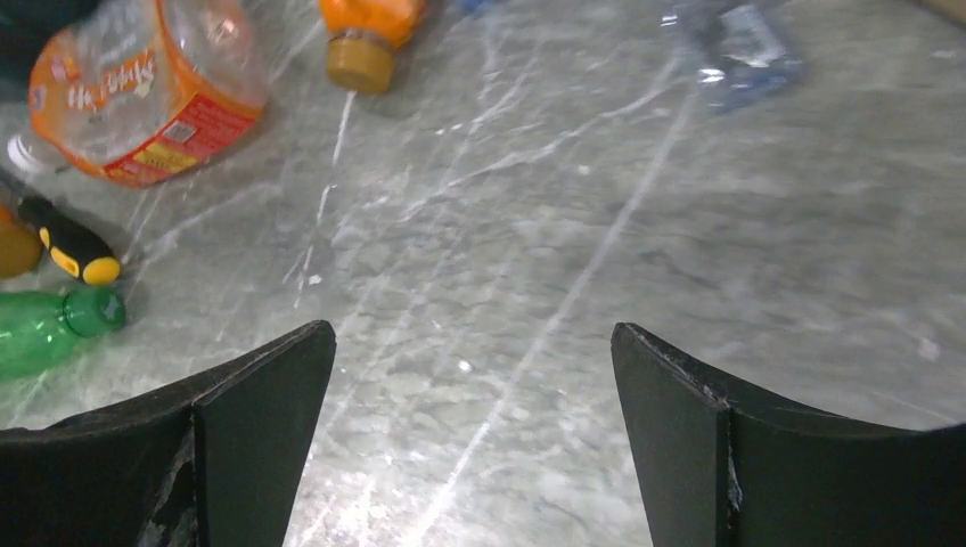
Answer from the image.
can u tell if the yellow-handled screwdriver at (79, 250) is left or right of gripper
left
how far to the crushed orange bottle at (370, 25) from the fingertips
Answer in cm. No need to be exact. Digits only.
23
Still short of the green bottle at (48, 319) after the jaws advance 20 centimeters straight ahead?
no
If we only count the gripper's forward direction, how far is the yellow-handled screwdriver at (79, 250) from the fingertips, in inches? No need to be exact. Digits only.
5
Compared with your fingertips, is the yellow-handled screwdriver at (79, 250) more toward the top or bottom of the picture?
top
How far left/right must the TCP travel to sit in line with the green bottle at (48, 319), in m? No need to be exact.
0.28 to the left
